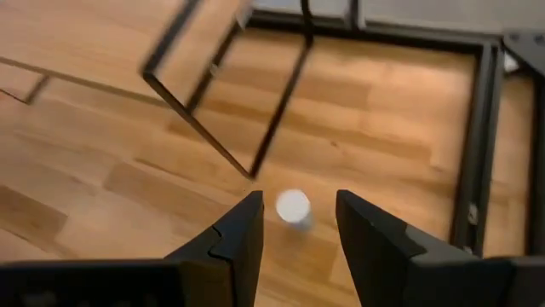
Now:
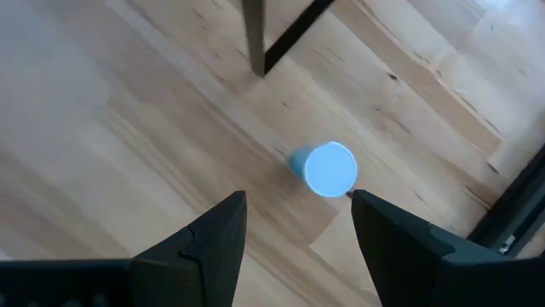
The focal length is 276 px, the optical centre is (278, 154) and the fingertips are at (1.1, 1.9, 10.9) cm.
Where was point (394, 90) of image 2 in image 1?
[338, 151]
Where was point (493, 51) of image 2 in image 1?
[389, 102]
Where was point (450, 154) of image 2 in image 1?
[401, 172]
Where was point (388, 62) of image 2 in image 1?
[327, 138]
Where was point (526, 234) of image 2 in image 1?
[483, 200]
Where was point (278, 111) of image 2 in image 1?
[271, 195]
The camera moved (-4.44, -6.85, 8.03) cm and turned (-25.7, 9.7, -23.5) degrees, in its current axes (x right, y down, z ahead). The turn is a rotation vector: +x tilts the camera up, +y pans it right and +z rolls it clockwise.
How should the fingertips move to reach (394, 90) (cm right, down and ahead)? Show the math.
Match in image 1: (338, 151)
Lens distortion: small
Corrected for the turn = (338, 151) rotated by (25.7, -9.7, 23.5) degrees = (317, 40)
Shift in x = 317 - 394 = -77 px
Pixels from centre = 317 - 278 = 39 px
Depth = (focal length × move right - pixels from centre × move ahead) / shift = (276 × (-4.44) - 39 × 8.03) / (-77) = (-1225.44 - 313.17) / (-77) = -1538.61 / (-77) = 20.0 cm
Right of the camera = (x - centre x) × depth / focal length = (394 - 278) × 20.0 / 276 = 8.4 cm
Down from the camera = (y - centre y) × depth / focal length = (90 - 154) × 20.0 / 276 = -4.6 cm
Offset = (right, down, depth) - fingertips = (8.4, -4.6, 20.0) - (1.1, 1.9, 10.9) = (7.3, -6.5, 9.1) cm
Would closing now pinch that exact spot? no
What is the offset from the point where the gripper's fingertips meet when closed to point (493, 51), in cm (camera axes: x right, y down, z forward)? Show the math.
Match in image 1: (389, 102)
Lens distortion: small
Corrected for the turn = (389, 102) rotated by (25.7, -9.7, 23.5) degrees = (391, 13)
Shift in x = 391 - 493 = -102 px
Pixels from centre = 391 - 278 = 113 px
Depth = (focal length × move right - pixels from centre × move ahead) / shift = (276 × (-4.44) - 113 × 8.03) / (-102) = (-1225.44 - 907.39) / (-102) = -2132.83 / (-102) = 20.9 cm
Right of the camera ≈ 16.5 cm
Down from the camera ≈ -7.9 cm
Offset = (right, down, depth) - fingertips = (16.5, -7.9, 20.9) - (1.1, 1.9, 10.9) = (15.4, -9.8, 10.0) cm
Would closing now pinch that exact spot? no
